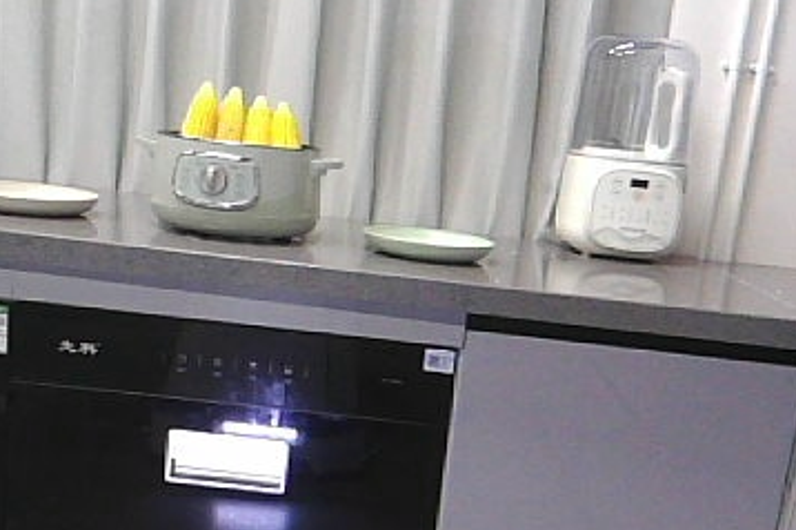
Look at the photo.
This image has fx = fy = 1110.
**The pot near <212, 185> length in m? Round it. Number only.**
0.2

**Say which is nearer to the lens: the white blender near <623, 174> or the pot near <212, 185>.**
pot

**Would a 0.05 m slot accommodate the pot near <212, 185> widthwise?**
No.

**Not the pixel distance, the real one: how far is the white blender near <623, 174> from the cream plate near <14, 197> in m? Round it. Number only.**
0.9

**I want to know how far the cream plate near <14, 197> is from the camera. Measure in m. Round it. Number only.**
1.5

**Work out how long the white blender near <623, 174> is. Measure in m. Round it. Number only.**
0.4

